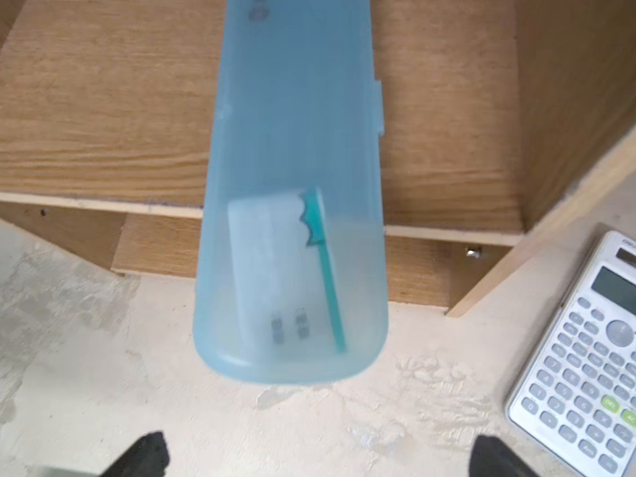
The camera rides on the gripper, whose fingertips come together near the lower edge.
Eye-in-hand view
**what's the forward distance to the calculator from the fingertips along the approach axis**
Something like 14.8 cm.

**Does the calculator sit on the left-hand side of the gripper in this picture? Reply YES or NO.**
NO

